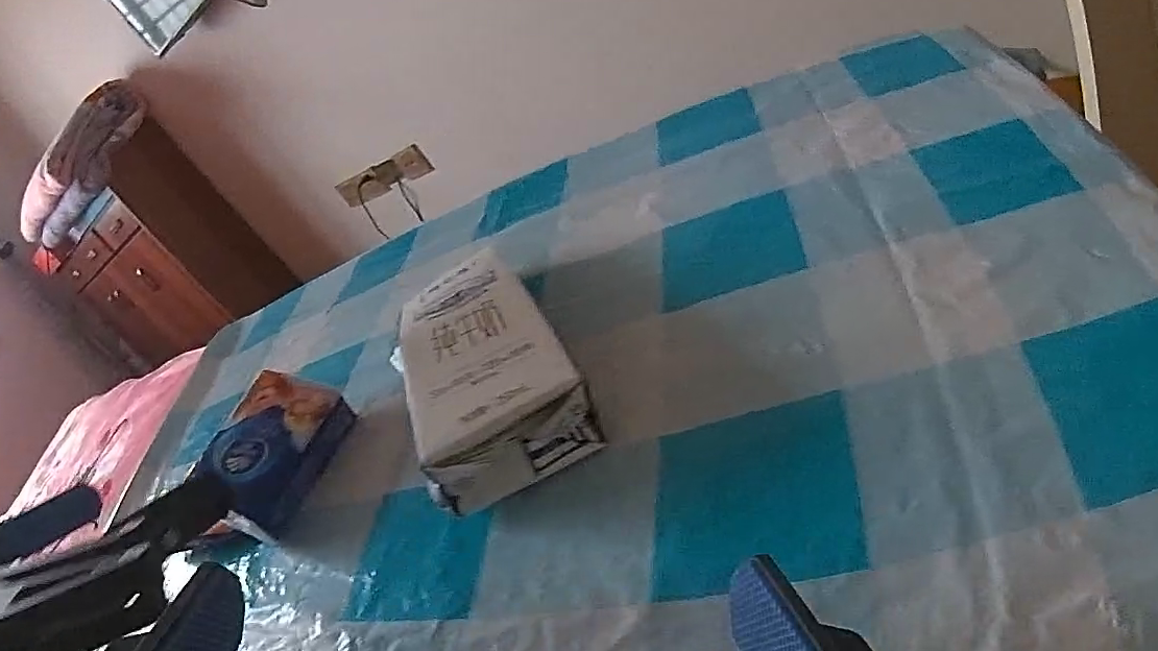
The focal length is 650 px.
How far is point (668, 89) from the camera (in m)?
1.232
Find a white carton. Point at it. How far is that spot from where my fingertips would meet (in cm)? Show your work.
Where the fingertips would meet: pixel (498, 570), depth ≈ 12.9 cm
White carton: pixel (496, 395), depth ≈ 19.1 cm
Forward = object depth - fingertip depth = 19.1 - 12.9 = 6.2 cm
Right of the fingertips ≈ 0.0 cm
Down from the fingertips ≈ -3.6 cm
Distance = sqrt(forward^2 + right^2 + down^2) = sqrt(6.2^2 + 0.0^2 + (-3.6)^2) = 7.2 cm
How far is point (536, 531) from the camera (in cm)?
19.0
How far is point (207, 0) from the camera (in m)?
1.274
